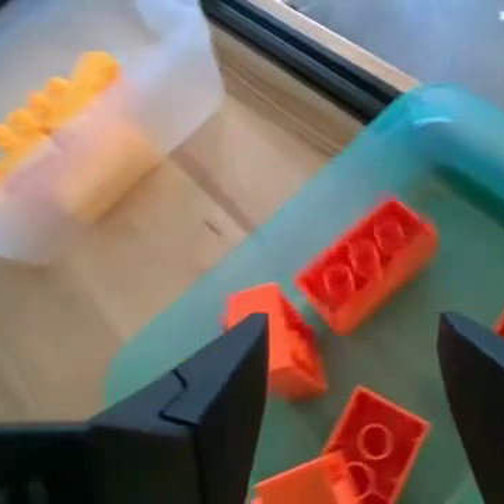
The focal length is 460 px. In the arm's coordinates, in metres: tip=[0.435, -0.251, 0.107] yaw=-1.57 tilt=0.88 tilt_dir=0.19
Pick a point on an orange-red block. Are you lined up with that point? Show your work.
Orange-red block: pixel (382, 251)
Spot straight below the gripper: (387, 396)
Offset right in the image ≈ 0.002 m
Offset up in the image ≈ 0.064 m
Image right, in the arm's axes = (cos(yaw), sin(yaw)) = (cos(-1.57), sin(-1.57)) = (0.001, -1.000)
Image up, in the arm's axes = (-sin(yaw), cos(yaw)) = (1.000, 0.001)
Move = offset right × image right + offset up × image up = 0.002 × (0.001, -1.000) + 0.064 × (1.000, 0.001) = (0.064, -0.002) m
Goal = tip + move = (0.435, -0.251) + (0.064, -0.002) = (0.499, -0.253) m
Length of the move = √(0.064² + (-0.002)²) = 0.064 m
Lined up (within 0.02 m)? 0.064 ≥ 0.02, so no
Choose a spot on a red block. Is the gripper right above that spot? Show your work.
Red block: pixel (380, 434)
Spot straight below the gripper: (387, 396)
Offset right in the image ≈ -0.004 m
Offset up in the image ≈ -0.014 m
Image right, in the arm's axes = (cos(yaw), sin(yaw)) = (cos(-1.57), sin(-1.57)) = (0.001, -1.000)
Image up, in the arm's axes = (-sin(yaw), cos(yaw)) = (1.000, 0.001)
Move = offset right × image right + offset up × image up = -0.004 × (0.001, -1.000) + (-0.014) × (1.000, 0.001) = (-0.014, 0.004) m
Goal = tip + move = (0.435, -0.251) + (-0.014, 0.004) = (0.421, -0.247) m
Length of the move = √((-0.014)² + 0.004²) = 0.015 m
Lined up (within 0.02 m)? 0.015 < 0.02, so yes
